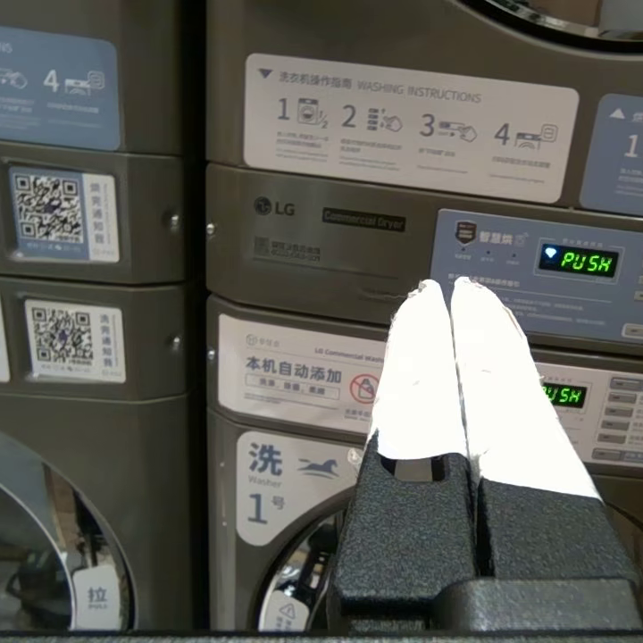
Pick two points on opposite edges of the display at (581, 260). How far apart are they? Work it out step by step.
Actual size: about 7.0 cm
Endpoints: (540, 256), (617, 265)
Size in pixels = sqrt((617 - 540)^2 + (265 - 256)^2) = 78 px
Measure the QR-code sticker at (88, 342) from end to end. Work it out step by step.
Actual size: about 9.7 cm
Endpoints: (28, 337), (123, 345)
Size in pixels = sqrt((123 - 28)^2 + (345 - 337)^2) = 95 px
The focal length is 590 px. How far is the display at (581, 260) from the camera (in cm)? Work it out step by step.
Distance from the camera = focal length * actual size / size in pixels = 590 * 7.0 / 78 = 52.9 cm
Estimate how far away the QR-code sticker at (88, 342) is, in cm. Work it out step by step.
Distance from the camera = focal length * actual size / size in pixels = 590 * 9.7 / 95 = 60.2 cm
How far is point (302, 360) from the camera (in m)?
0.59
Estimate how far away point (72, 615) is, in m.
0.74
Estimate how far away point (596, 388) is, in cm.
57.1
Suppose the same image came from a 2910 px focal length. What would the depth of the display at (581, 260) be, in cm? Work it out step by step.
Distance from the camera = focal length * actual size / size in pixels = 2910 * 7.0 / 78 = 261.2 cm
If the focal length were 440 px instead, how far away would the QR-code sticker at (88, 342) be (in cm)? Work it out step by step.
Distance from the camera = focal length * actual size / size in pixels = 440 * 9.7 / 95 = 44.9 cm
